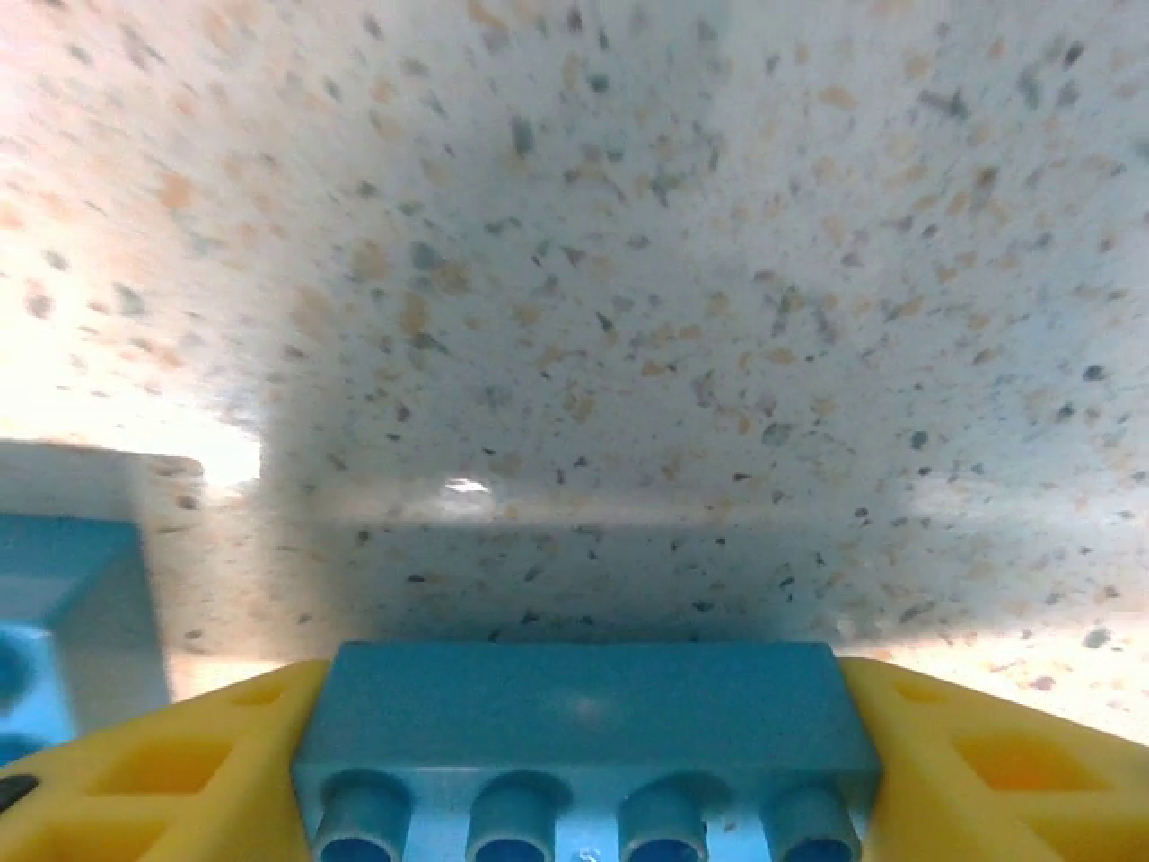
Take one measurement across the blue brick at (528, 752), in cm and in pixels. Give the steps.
True size: about 6.3 cm
Edges: (298, 752), (875, 752)
Size in the image = 875 - 298 = 577 px
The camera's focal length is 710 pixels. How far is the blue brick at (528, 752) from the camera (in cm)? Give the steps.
Depth = focal length * true size / size in the image = 710 * 6.3 / 577 = 7.8 cm
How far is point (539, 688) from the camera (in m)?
0.083
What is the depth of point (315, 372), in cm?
8.0
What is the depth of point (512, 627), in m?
0.098
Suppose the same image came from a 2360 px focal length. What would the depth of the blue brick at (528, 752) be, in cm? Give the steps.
Depth = focal length * true size / size in the image = 2360 * 6.3 / 577 = 25.8 cm
